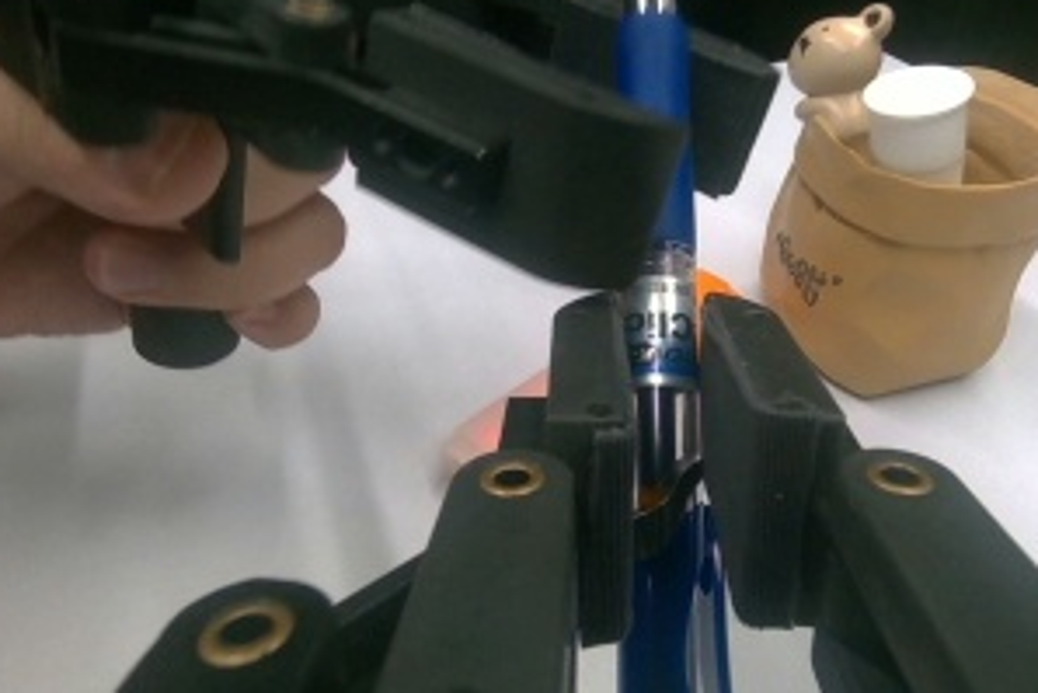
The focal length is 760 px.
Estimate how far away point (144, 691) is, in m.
0.049
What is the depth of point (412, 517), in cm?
20.5
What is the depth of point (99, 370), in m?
0.250
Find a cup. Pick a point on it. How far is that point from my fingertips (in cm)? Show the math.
Where the fingertips would meet: at (638, 354), depth ≈ 11.2 cm
Cup: at (914, 99), depth ≈ 19.3 cm
Ahead = object depth - fingertip depth = 19.3 - 11.2 = 8.1 cm
Right of the fingertips ≈ 7.7 cm
Down from the fingertips ≈ -6.0 cm
Total distance = √(ahead² + right² + down²) = √(8.1² + 7.7² + (-6.0)²) = 12.7 cm
